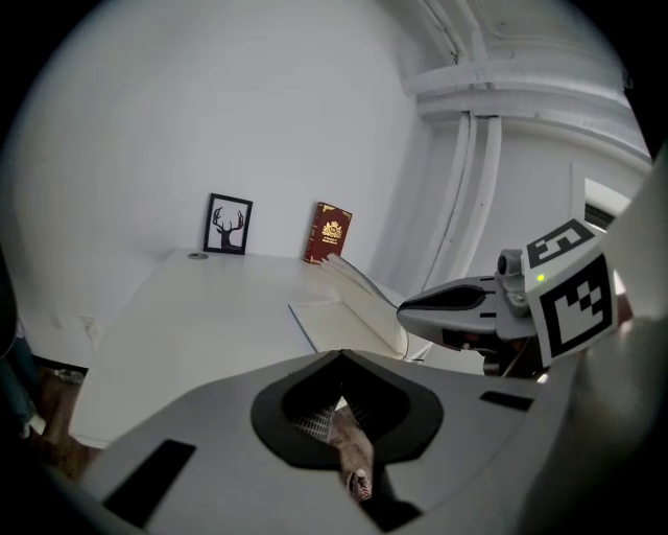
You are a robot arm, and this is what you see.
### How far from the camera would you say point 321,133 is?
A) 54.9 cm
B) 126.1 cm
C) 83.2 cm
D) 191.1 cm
A) 54.9 cm

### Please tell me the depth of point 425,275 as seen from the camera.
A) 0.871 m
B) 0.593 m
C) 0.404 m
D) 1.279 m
A) 0.871 m

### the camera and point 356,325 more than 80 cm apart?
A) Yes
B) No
B) No

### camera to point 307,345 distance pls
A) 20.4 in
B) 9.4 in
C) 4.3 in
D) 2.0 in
B) 9.4 in

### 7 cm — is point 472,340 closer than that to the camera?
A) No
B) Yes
A) No

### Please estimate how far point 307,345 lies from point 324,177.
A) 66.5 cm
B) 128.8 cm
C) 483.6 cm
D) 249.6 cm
A) 66.5 cm

